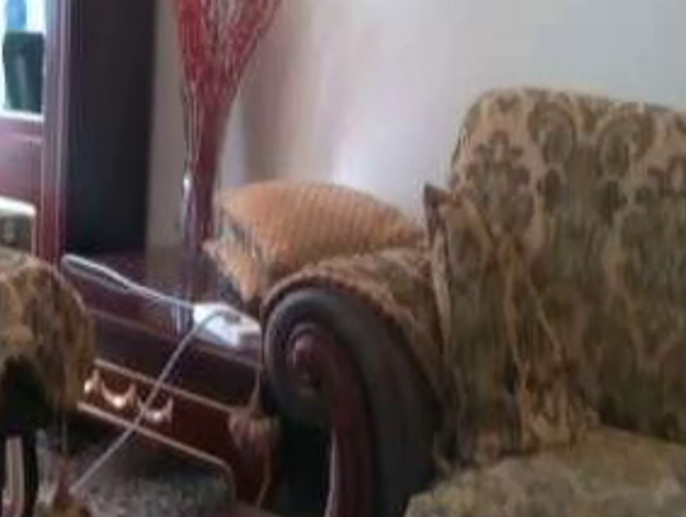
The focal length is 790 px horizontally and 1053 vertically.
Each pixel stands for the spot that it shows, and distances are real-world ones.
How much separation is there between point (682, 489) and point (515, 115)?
0.744 m

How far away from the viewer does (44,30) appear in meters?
2.367

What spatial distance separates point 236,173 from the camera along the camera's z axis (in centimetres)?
255.8

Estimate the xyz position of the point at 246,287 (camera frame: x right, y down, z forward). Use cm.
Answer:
(-23.6, 5.2, 188.0)

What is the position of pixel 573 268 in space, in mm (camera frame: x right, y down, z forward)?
(486, 18, 1786)

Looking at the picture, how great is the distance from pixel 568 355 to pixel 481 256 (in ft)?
1.319

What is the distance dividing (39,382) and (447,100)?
1.405m

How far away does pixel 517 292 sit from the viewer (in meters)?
1.549

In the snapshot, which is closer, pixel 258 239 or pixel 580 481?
pixel 580 481

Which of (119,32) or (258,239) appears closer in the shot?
(258,239)

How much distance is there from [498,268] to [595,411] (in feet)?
1.306

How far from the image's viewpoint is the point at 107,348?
1.730 metres

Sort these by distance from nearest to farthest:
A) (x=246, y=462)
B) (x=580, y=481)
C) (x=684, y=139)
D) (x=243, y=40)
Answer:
(x=580, y=481)
(x=246, y=462)
(x=684, y=139)
(x=243, y=40)

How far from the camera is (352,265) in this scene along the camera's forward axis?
1493mm

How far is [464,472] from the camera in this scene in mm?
1365

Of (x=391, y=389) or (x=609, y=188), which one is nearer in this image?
(x=391, y=389)

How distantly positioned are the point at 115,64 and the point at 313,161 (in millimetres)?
691

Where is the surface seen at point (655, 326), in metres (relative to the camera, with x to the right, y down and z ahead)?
(0.628, 0.107, 1.710)

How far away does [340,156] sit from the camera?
2.391 m

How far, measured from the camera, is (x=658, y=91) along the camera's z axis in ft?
6.656

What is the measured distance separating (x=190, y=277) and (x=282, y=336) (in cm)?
71.8

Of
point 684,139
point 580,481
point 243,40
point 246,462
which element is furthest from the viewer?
point 243,40

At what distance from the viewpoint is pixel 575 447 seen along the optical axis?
4.947ft
